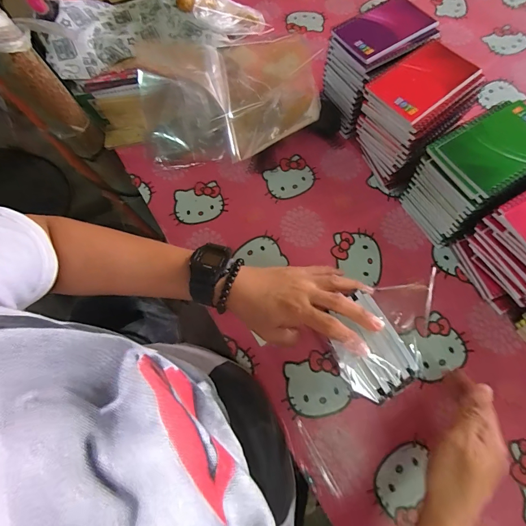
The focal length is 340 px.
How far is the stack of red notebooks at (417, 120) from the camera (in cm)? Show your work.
Endpoints: (475, 64), (378, 182)
True size ~ 22.5 cm
Size in pixels = sqrt((475 - 378)**2 + (182 - 64)**2) = 153 px
Depth = focal length * true size / size in pixels = 340 * 22.5 / 153 = 50.0 cm
